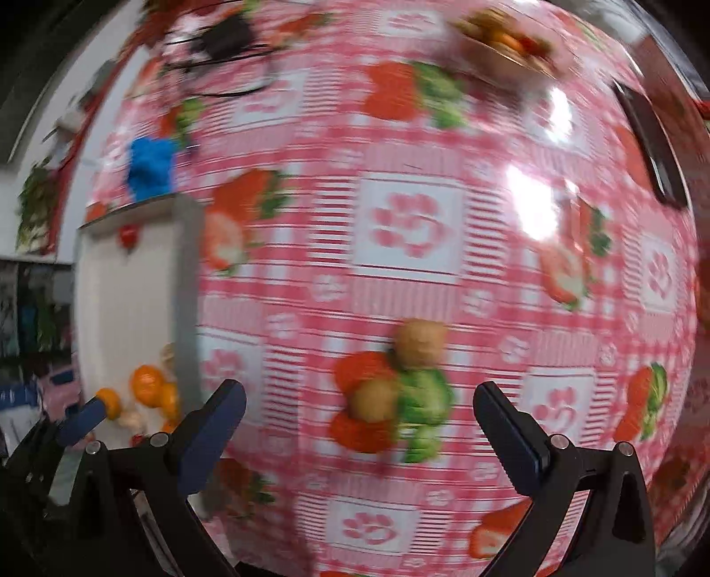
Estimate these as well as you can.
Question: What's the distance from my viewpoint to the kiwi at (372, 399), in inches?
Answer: Somewhere near 6.1 in.

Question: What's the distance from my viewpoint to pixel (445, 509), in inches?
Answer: Somewhere near 6.5 in.

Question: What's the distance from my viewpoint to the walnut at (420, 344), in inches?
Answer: Somewhere near 5.8 in.

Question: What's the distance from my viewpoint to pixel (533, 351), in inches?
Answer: Somewhere near 6.2 in.

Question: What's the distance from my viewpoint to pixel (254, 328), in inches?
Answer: Somewhere near 7.4 in.

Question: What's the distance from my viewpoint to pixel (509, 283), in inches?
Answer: Somewhere near 6.3 in.

